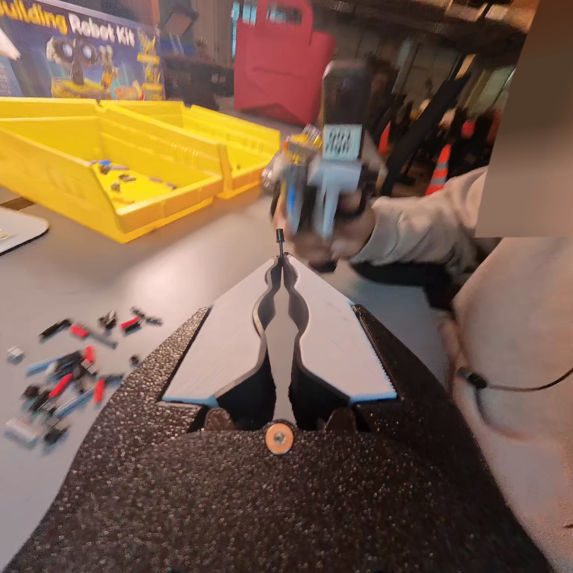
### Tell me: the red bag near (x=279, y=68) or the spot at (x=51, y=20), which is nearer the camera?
The spot at (x=51, y=20).

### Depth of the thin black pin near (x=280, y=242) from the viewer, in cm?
Approx. 15.0 cm.

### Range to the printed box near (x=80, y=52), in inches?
Approx. 16.9 in.

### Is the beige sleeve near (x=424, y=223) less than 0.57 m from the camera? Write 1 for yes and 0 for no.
1

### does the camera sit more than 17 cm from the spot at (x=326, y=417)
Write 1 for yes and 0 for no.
0

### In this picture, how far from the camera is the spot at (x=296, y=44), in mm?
Approx. 782 mm.

